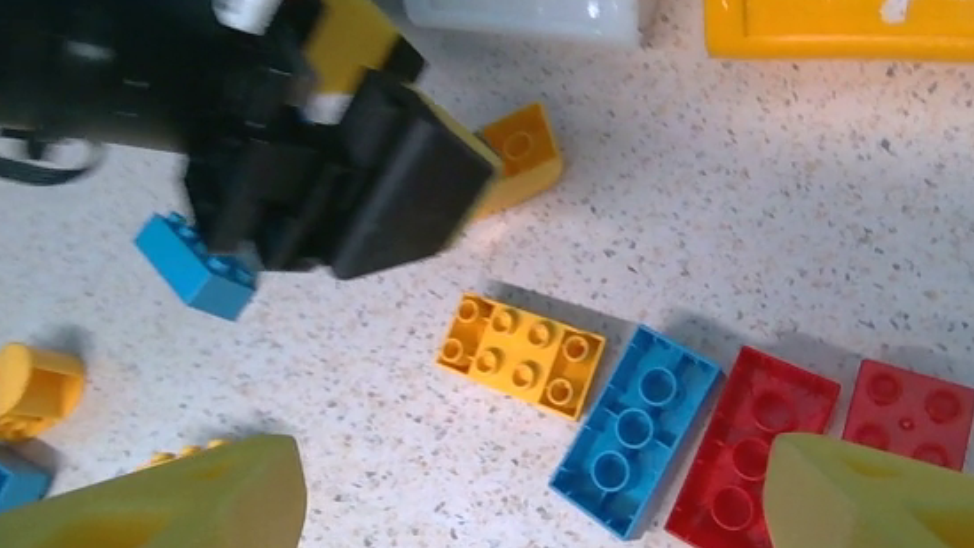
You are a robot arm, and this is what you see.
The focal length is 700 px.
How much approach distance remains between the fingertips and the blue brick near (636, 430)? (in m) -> Close to 0.110 m.
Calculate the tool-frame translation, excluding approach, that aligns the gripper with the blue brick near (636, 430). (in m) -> Go 0.036 m right and 0.098 m down.
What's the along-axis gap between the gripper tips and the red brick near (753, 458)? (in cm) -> Still 9.1 cm.
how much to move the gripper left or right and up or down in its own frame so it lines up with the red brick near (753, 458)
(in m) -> It's 0.070 m right and 0.092 m down in the gripper's frame.
